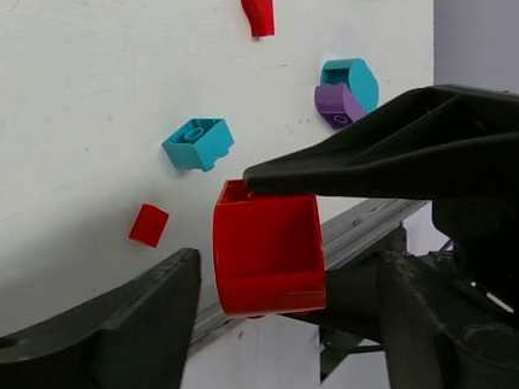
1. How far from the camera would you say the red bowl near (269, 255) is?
142 mm.
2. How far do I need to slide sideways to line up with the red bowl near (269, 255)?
5 mm left.
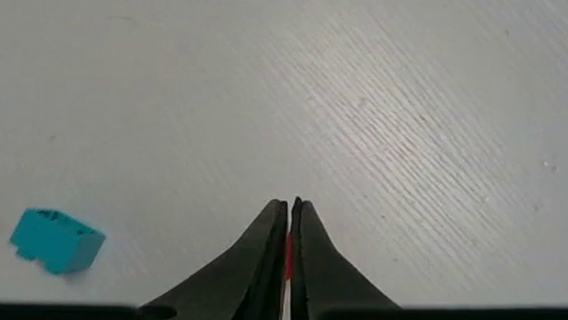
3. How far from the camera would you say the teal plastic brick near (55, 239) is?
266 mm.
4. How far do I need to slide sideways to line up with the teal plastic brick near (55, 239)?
120 mm left.
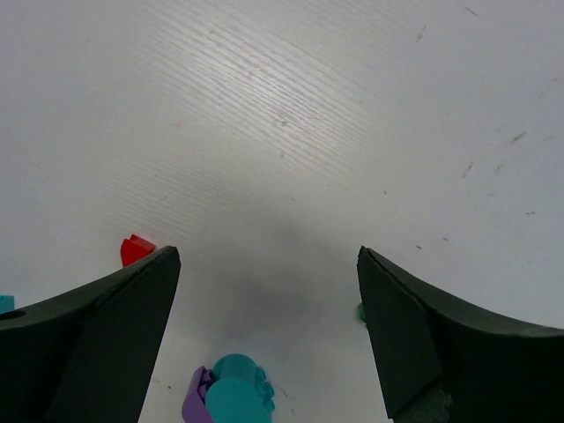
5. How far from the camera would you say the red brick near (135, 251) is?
246 mm.
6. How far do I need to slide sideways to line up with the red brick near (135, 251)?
99 mm left.
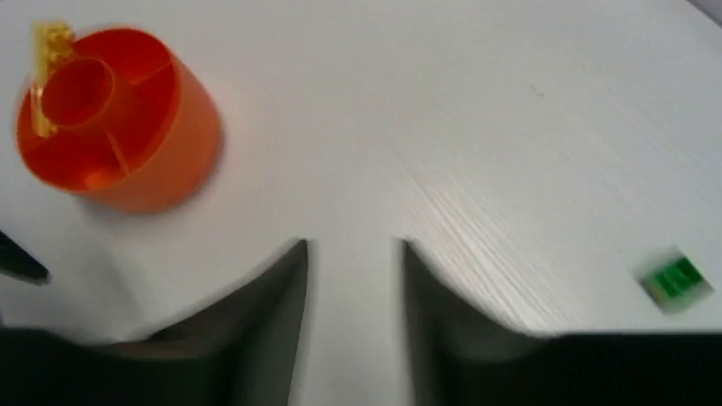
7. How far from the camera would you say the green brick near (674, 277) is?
368 mm.
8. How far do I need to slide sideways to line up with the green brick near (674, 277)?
241 mm right.
